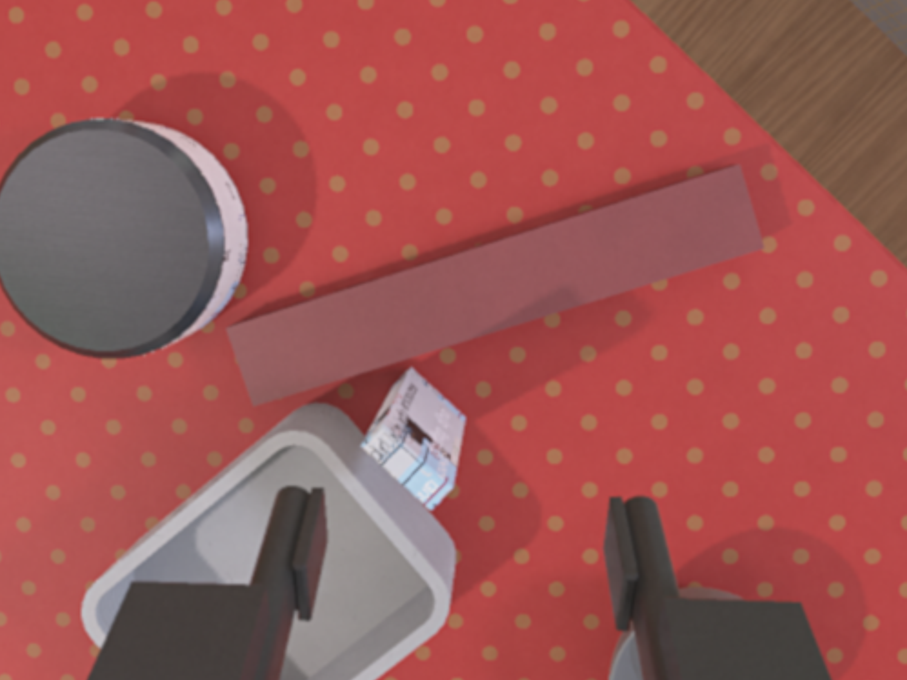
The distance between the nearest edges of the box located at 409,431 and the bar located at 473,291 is 0.6 centimetres.
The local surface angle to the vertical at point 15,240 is 90°.
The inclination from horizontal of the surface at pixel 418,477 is 1°.
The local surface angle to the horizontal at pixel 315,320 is 0°.
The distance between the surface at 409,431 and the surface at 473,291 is 6.5 centimetres.
